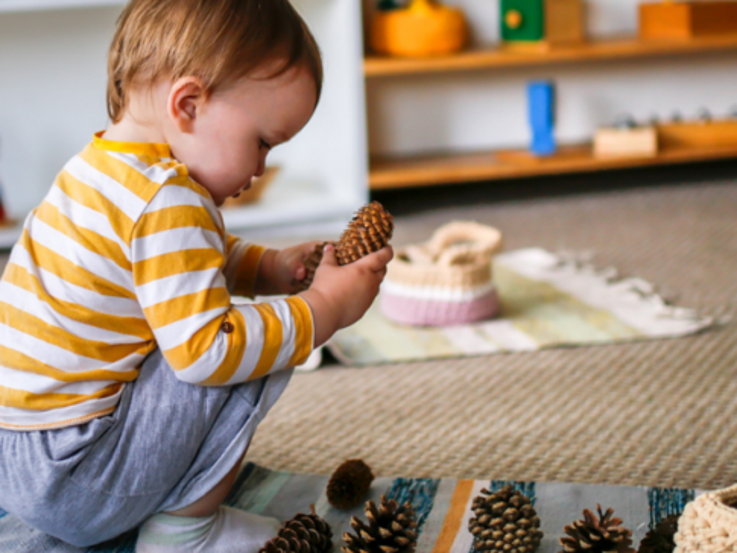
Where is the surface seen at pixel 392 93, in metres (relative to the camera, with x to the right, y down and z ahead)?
(0.05, -0.38, 2.75)

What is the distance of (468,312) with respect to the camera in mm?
1709

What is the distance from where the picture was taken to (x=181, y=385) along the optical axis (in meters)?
0.98

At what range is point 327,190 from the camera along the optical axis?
2.57 m

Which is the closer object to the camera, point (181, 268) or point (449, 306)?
point (181, 268)

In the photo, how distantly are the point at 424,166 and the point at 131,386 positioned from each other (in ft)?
5.32

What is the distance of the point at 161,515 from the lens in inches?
39.9

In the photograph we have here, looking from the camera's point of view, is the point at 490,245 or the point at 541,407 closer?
the point at 541,407

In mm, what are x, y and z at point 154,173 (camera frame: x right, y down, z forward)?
(-154, -74, 944)

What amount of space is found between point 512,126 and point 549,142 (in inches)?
10.3

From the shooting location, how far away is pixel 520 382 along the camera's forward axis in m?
1.50

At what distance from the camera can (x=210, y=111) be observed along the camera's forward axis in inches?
37.7

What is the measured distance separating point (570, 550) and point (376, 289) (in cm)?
25

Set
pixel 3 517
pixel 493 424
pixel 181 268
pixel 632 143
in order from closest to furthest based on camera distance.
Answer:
pixel 181 268 → pixel 3 517 → pixel 493 424 → pixel 632 143

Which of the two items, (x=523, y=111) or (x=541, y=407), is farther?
(x=523, y=111)

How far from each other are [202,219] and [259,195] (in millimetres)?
1516

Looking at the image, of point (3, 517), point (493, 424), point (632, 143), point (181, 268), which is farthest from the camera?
point (632, 143)

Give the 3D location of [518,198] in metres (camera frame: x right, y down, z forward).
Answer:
(0.30, -0.16, 2.64)

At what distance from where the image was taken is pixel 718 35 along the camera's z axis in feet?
8.57

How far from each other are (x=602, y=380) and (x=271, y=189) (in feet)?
4.04

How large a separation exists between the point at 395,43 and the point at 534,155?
1.15ft

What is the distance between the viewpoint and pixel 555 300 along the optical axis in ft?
5.99

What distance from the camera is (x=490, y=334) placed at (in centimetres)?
167
